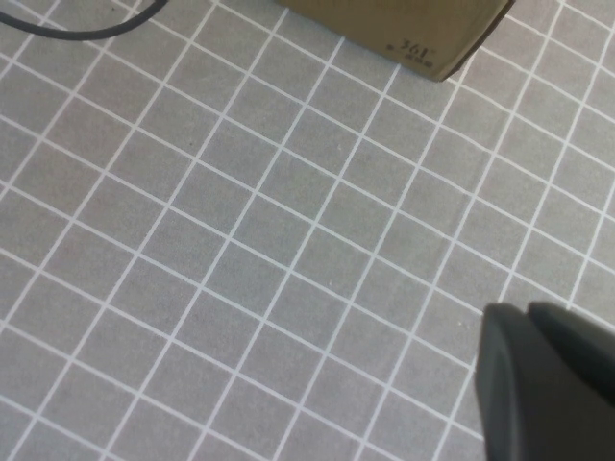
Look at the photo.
Could you estimate how far the spot at (509,175) is from the camera? Reply in plain English. -> The spot at (509,175) is at a depth of 44.1 centimetres.
How far is the spot at (142,345) from me, looking through this camera? Reply in plain English. -> The spot at (142,345) is at a depth of 37.4 centimetres.
the depth at the spot at (607,367)? Reply in plain English. -> Seen from the camera, the spot at (607,367) lies at a depth of 8.4 centimetres.
Would you say the spot at (229,279) lies more than 22 centimetres from where the camera is? True or false? -> true
Estimate the distance that separates the spot at (142,345) and the spot at (509,175). Reply in plain English. -> The actual distance between the spot at (142,345) and the spot at (509,175) is close to 29.3 centimetres.
Depth of the spot at (379,213) from the viewer? Reply in plain English. -> The spot at (379,213) appears at a camera distance of 41.8 centimetres.
